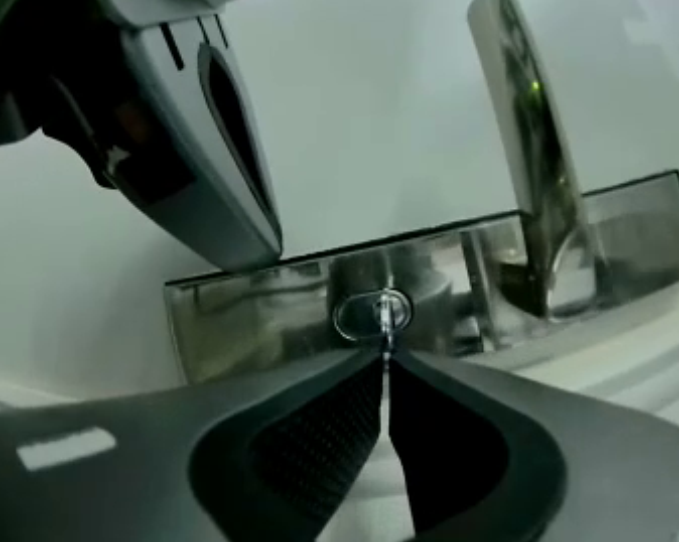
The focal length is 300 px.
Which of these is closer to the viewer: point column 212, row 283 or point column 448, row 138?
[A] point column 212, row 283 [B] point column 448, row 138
B

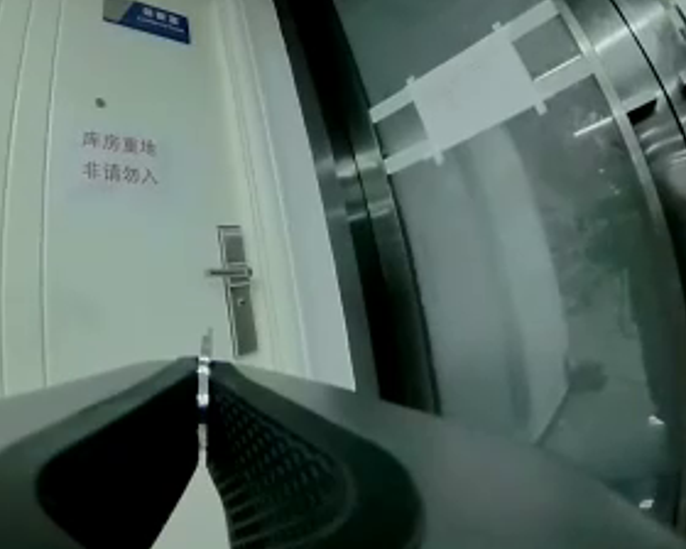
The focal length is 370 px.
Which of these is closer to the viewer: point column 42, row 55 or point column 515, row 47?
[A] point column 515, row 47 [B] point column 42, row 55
B

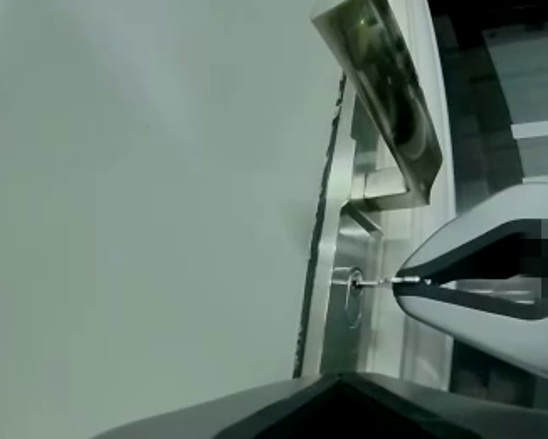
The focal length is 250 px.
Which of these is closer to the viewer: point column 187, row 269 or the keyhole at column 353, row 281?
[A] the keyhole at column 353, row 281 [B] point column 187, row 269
B

